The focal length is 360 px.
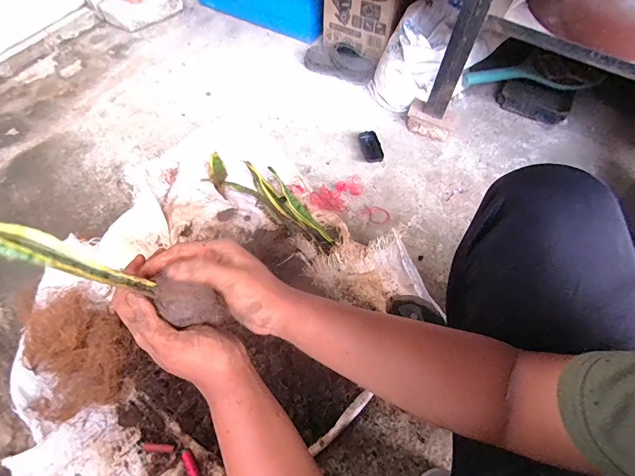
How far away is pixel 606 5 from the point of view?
0.68 meters

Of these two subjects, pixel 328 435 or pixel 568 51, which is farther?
pixel 568 51

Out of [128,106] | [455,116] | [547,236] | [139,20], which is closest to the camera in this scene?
[547,236]

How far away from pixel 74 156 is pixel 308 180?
2.226 ft

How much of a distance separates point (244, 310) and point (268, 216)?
0.59 meters

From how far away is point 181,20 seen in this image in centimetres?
132.9

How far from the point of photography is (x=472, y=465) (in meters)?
0.43

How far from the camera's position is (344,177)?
97.4 cm

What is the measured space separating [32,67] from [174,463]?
131.8cm

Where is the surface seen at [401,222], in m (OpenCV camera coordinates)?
(0.212, -0.039, 0.905)

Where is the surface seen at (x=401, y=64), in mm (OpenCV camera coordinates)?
(227, -470, 971)

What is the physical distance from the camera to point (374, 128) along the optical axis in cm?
105.0

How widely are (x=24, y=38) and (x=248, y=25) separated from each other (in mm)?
742

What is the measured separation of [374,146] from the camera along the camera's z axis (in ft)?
3.33

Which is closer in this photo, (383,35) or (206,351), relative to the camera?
(206,351)

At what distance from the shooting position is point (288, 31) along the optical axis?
1.30 metres

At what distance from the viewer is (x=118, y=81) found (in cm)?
116.9

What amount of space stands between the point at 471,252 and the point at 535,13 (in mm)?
684

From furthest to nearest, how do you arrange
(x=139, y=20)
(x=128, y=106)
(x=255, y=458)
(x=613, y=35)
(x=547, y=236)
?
1. (x=139, y=20)
2. (x=128, y=106)
3. (x=613, y=35)
4. (x=547, y=236)
5. (x=255, y=458)

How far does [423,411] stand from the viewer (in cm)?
34.9

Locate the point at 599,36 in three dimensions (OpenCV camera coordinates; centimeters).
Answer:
(58.5, -41.8, 74.9)

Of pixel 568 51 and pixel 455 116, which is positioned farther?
pixel 455 116

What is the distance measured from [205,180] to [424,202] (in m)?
0.59
